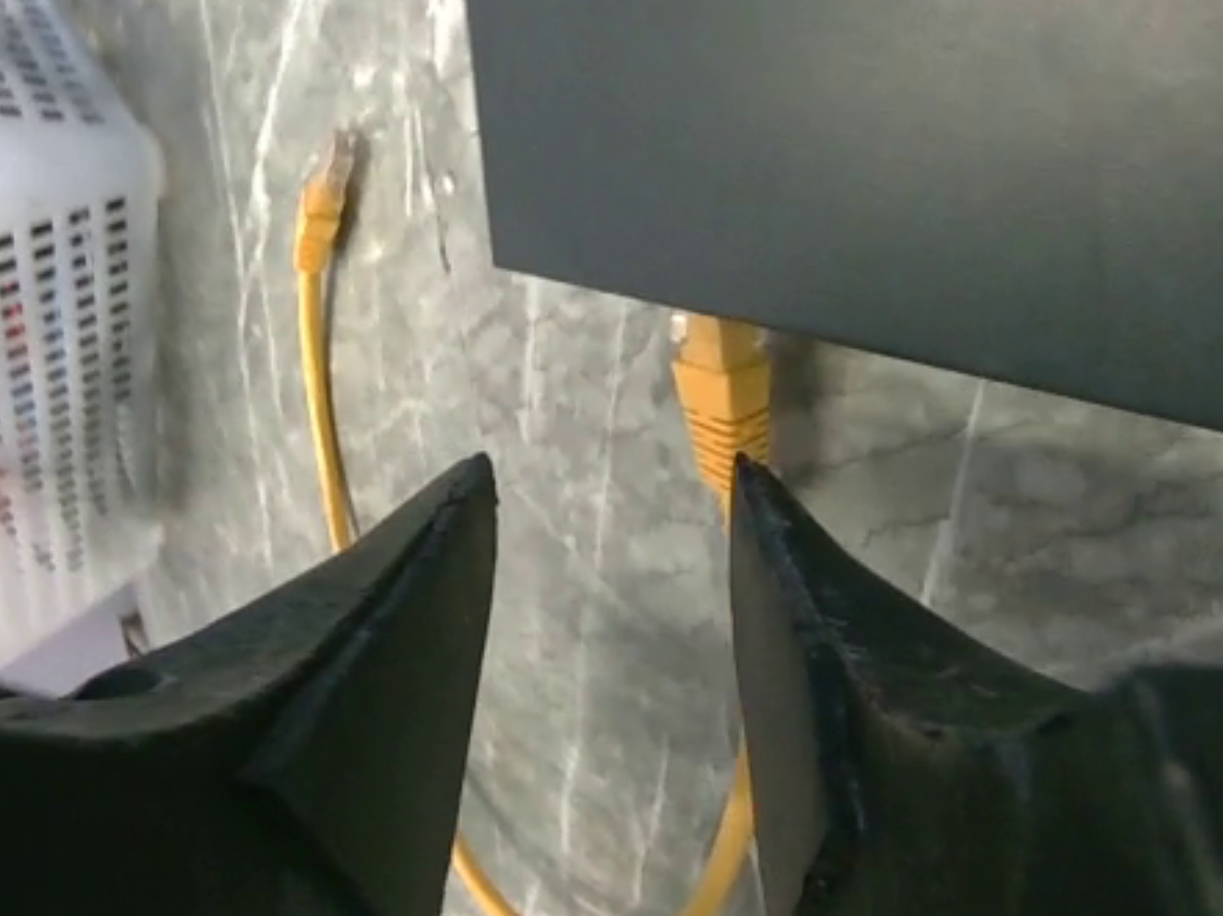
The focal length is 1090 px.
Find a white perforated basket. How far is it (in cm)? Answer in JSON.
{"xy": [4, 167], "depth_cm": 35.2}
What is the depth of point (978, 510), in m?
0.151
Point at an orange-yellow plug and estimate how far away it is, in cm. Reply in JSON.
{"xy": [723, 388], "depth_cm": 16.4}
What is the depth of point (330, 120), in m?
0.285
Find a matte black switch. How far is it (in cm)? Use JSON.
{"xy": [986, 56], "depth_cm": 10.7}
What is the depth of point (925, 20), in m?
0.111
